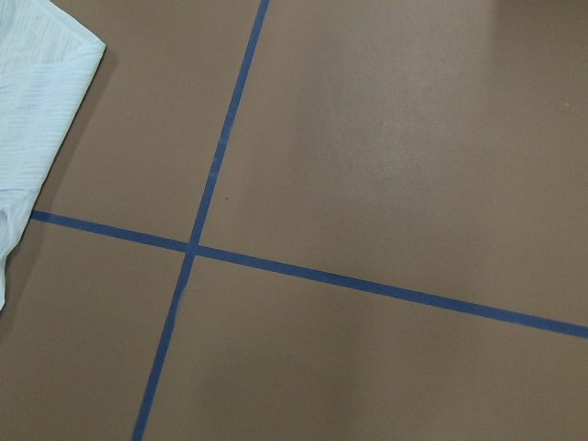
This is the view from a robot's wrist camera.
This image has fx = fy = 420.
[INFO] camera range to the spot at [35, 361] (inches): 16
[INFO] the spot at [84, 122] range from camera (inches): 18
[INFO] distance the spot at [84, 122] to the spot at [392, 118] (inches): 13
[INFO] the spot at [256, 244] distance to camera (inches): 16
